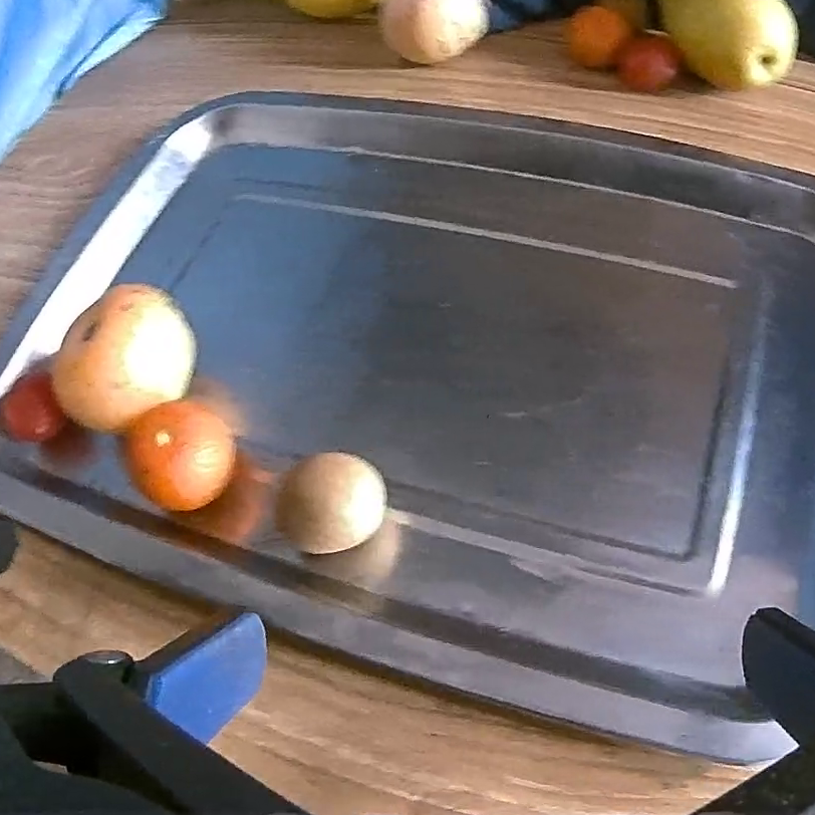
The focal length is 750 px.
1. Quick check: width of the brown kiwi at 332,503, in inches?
roughly 1.2 inches
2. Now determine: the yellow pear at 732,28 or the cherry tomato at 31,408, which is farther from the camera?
the yellow pear
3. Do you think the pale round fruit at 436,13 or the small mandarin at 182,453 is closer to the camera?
the small mandarin
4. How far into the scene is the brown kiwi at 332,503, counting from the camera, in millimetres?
roughly 192 millimetres
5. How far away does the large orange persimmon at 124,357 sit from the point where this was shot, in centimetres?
roughly 20.2 centimetres
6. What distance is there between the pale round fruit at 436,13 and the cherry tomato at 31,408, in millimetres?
roughly 231 millimetres
